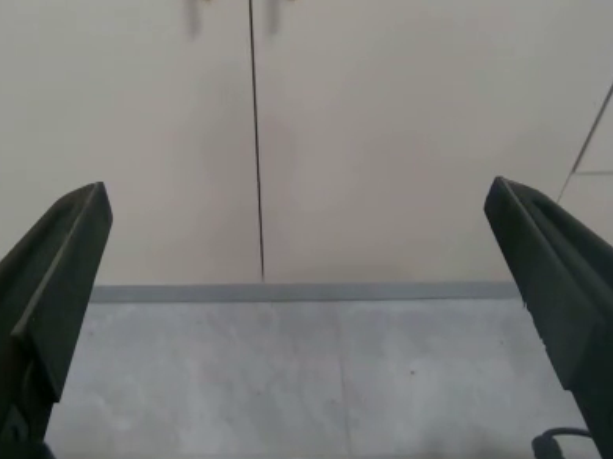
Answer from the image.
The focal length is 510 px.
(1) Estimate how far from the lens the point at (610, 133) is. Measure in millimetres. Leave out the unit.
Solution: 645
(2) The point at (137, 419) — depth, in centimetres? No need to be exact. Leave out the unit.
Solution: 72
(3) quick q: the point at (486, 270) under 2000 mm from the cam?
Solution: Yes.
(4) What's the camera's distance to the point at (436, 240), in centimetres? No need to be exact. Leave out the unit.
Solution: 75
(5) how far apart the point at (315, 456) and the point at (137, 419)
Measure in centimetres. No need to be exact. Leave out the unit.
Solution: 26
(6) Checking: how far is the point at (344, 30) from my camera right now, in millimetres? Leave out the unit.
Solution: 526
